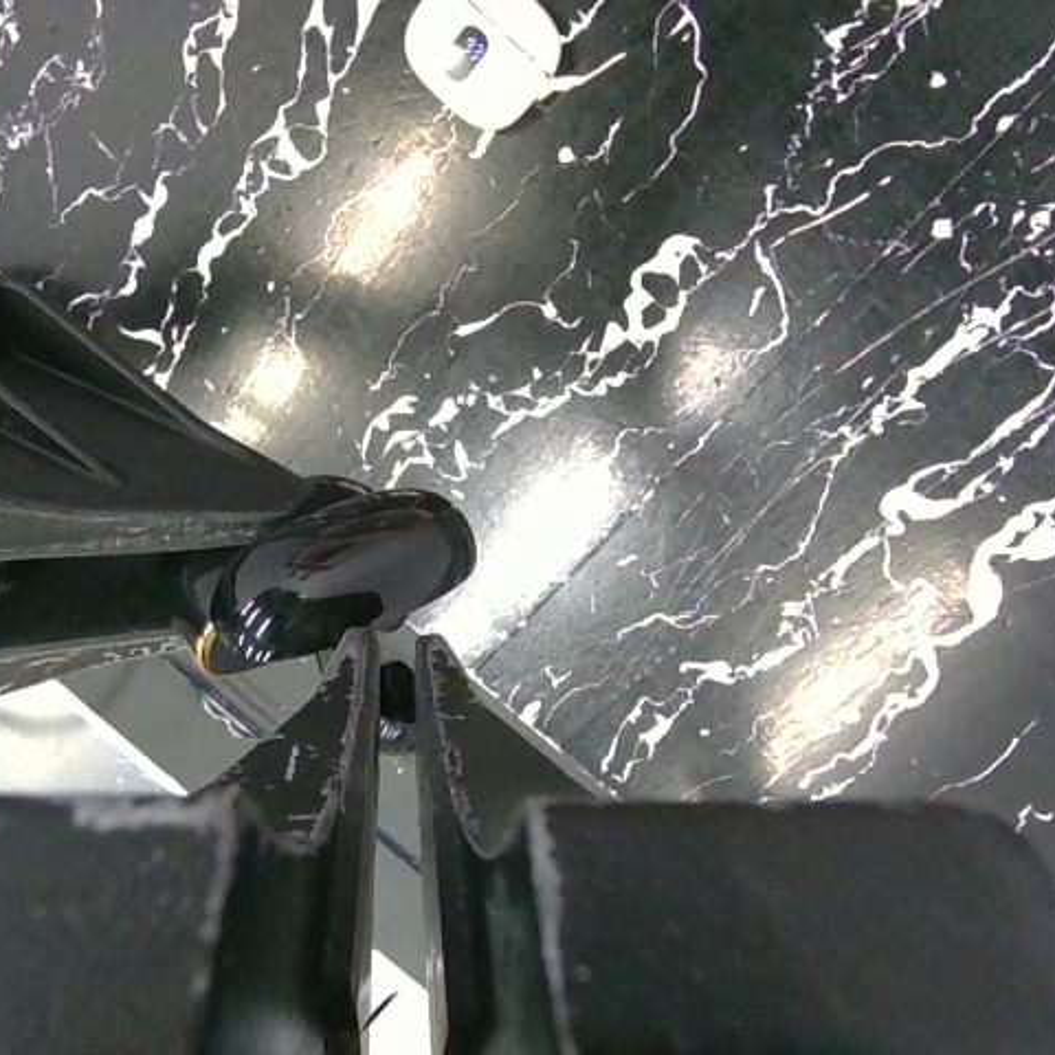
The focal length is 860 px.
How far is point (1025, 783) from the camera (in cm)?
35.1
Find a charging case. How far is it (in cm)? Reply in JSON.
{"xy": [482, 56], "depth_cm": 30.3}
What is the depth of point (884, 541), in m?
0.337
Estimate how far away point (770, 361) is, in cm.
32.9
